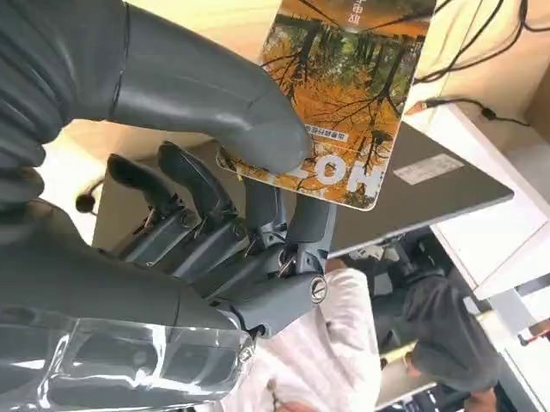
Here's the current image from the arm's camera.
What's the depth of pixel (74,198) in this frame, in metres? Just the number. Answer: 0.484
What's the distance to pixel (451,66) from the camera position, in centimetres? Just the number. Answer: 49.7
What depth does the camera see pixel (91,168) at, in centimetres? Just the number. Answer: 45.4
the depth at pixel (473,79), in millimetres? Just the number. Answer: 530
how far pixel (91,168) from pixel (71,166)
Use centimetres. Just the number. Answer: 2.1
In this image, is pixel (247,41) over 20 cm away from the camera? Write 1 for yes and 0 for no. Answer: 1
